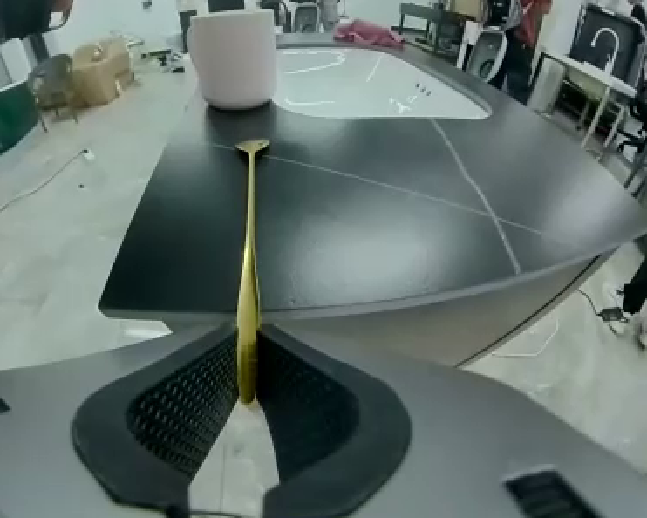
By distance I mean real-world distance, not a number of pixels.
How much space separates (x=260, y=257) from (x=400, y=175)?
0.12 m

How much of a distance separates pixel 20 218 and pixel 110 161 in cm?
71.5

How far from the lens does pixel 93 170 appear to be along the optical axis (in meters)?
1.23

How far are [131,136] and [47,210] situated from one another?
2.903 feet

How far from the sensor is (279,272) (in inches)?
5.00

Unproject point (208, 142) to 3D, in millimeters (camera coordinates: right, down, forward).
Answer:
(-91, -94, 184)

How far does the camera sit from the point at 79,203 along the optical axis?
1050 millimetres

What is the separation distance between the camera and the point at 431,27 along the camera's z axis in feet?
9.49

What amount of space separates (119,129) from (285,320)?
2418 millimetres

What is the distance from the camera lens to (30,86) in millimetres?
1219

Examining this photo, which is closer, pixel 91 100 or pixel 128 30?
pixel 91 100

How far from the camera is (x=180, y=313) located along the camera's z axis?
0.11 m

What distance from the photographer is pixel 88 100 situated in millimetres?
1756

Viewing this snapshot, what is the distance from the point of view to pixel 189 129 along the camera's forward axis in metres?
0.19

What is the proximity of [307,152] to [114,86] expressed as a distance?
3.36 metres

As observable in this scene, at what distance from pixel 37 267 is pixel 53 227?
0.903 ft

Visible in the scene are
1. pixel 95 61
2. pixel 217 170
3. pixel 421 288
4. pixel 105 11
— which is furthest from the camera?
pixel 105 11

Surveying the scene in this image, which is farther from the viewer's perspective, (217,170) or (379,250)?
(217,170)

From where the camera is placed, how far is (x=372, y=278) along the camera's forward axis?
0.13 meters

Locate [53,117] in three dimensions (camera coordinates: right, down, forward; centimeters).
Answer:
(-294.5, -144.3, 163.0)

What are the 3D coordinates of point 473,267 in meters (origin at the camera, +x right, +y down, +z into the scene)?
(0.081, 0.007, 0.143)

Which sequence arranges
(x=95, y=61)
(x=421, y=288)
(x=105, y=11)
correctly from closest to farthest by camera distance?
(x=421, y=288) → (x=95, y=61) → (x=105, y=11)

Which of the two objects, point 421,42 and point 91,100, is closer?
point 91,100
